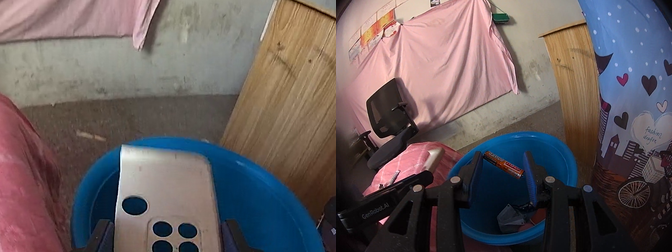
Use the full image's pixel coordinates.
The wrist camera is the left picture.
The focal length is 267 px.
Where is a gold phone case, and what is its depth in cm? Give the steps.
Pixel: (163, 207)
Endpoints: (115, 209), (218, 213)
Size in pixels = sqrt((218 - 115)^2 + (213 - 209)^2) = 103 px
Physical size: about 4.9 cm
Depth = focal length * physical size / size in pixels = 267 * 4.9 / 103 = 12.7 cm
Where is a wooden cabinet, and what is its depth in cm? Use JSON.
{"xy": [315, 100], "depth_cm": 52.0}
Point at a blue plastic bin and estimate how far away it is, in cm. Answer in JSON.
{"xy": [277, 207], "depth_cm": 31.6}
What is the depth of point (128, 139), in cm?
111.5
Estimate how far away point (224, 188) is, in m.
0.357
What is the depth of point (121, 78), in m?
1.291
